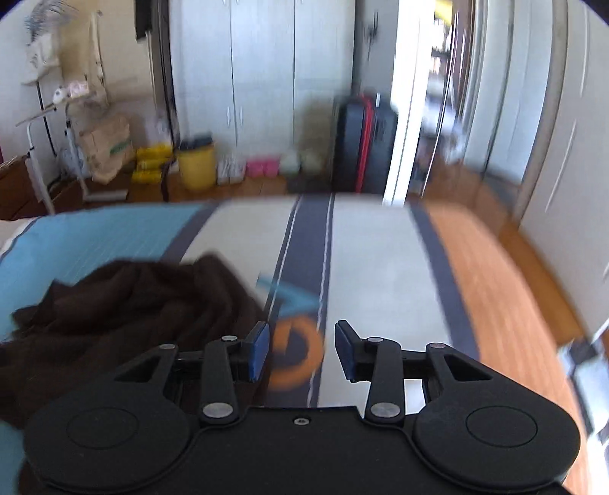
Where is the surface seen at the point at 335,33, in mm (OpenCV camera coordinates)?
(185, -1254, 1155)

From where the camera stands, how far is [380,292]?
1.144 feet

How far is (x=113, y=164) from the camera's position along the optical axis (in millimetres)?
1495

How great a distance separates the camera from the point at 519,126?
1611 millimetres

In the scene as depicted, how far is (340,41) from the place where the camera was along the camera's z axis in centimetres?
118.5

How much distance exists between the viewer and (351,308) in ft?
1.059

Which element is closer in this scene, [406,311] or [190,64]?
[406,311]

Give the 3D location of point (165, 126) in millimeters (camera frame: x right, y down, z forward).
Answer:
(-889, -906, 1553)

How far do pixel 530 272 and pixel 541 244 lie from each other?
488 millimetres

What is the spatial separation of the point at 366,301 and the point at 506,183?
242.5 cm

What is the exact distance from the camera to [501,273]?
399 millimetres

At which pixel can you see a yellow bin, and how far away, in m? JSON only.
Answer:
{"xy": [196, 165], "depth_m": 1.490}

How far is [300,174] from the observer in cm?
165.5

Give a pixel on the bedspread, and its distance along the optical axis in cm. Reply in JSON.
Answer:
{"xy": [373, 274], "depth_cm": 38.1}

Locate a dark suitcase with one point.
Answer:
(365, 144)

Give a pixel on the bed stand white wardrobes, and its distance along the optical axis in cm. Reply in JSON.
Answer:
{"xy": [263, 76], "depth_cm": 132.1}

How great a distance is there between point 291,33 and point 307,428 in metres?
1.700

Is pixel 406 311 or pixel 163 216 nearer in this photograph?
pixel 406 311

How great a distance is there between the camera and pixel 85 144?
1.260 metres

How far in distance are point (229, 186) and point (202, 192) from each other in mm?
167

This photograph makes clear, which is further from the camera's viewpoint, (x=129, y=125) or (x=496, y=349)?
(x=129, y=125)
